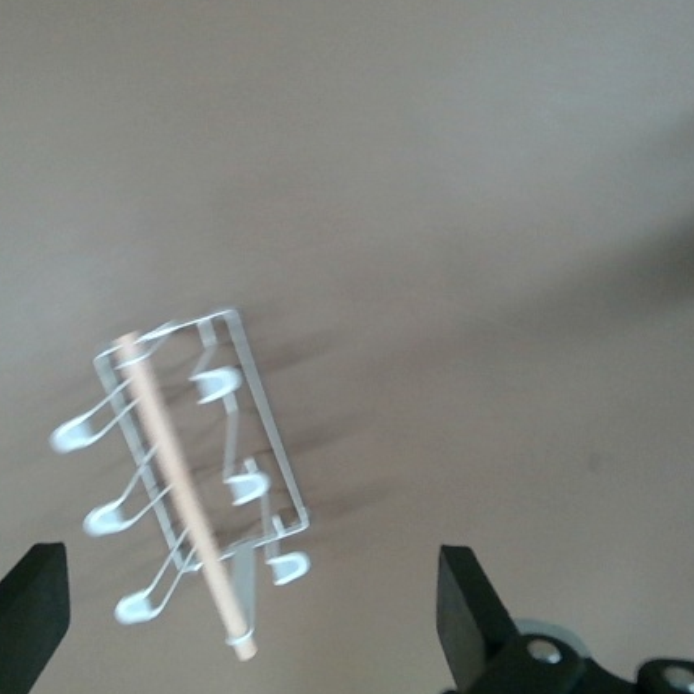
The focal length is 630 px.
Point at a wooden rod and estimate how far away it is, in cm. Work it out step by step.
Pixel: (154, 419)
Edge pixels: (124, 336), (246, 659)
Size in the image = √((246 - 124)² + (659 - 336)²) = 345 px
Real size ≈ 25.0 cm
Depth = focal length · real size / size in the image = 630 · 25.0 / 345 = 45.7 cm
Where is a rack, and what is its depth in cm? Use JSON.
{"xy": [231, 355], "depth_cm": 60.3}
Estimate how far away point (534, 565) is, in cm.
64.9
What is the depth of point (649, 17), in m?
0.588
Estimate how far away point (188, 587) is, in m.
0.633
